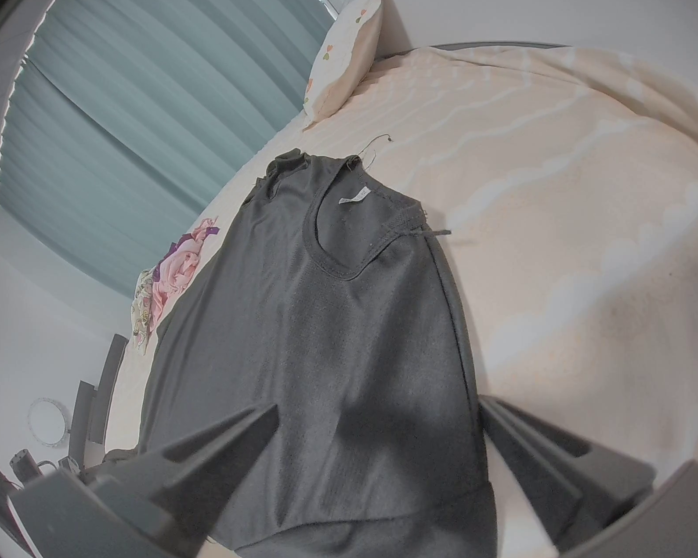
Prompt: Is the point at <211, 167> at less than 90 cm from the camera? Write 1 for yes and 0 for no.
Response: 0

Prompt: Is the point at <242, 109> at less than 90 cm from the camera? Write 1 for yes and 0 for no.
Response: 0

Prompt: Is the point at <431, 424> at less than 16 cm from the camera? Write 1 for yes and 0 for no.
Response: 1

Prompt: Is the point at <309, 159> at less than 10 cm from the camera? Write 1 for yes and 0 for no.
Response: 0

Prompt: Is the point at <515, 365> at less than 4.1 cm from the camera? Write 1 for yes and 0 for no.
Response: 0

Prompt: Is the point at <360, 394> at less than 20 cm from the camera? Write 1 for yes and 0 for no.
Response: 1

